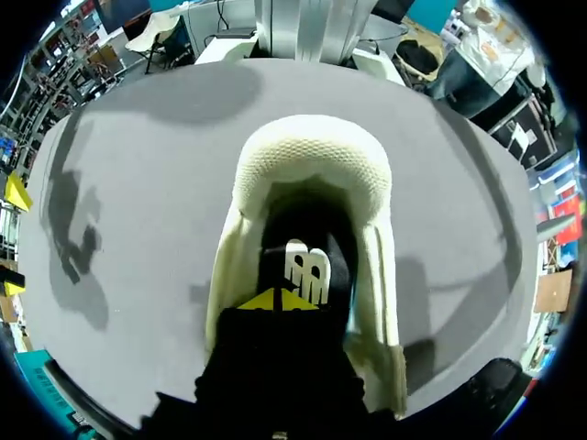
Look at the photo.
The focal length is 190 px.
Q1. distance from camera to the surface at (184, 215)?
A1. around 6.3 in

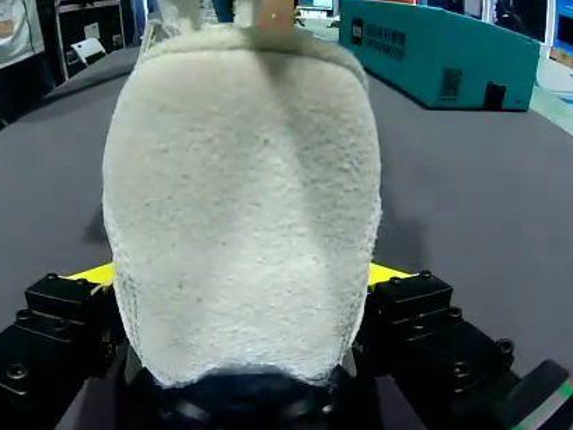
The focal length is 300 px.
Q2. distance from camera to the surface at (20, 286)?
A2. around 4.6 in

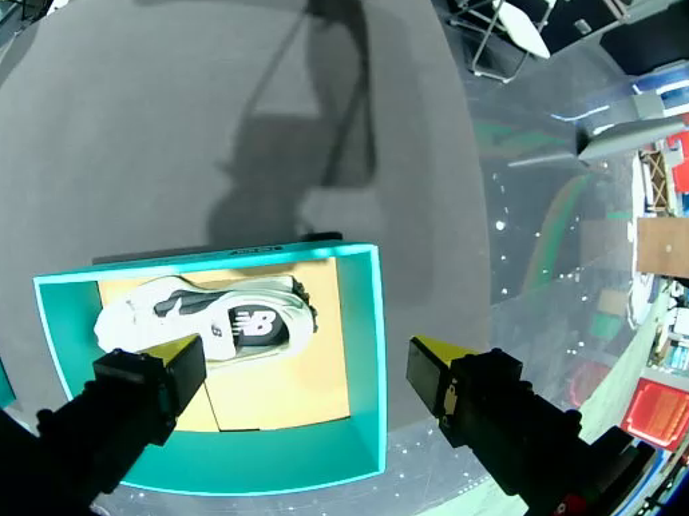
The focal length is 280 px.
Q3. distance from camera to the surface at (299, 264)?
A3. around 14.7 in

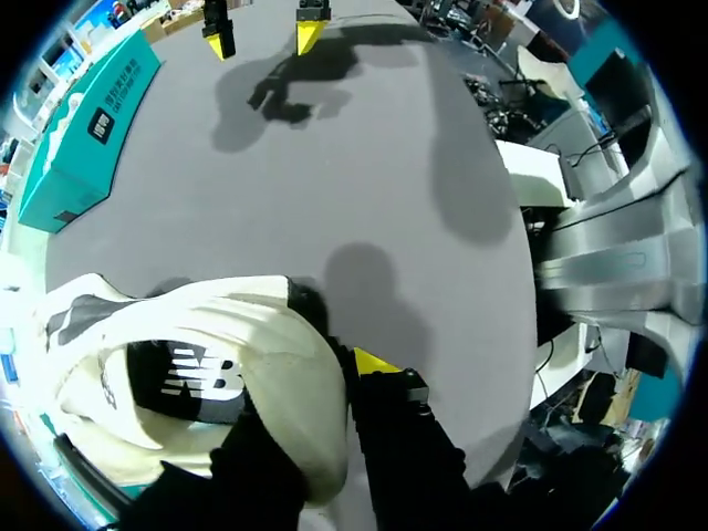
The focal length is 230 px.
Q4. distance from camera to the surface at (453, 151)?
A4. around 10.1 in

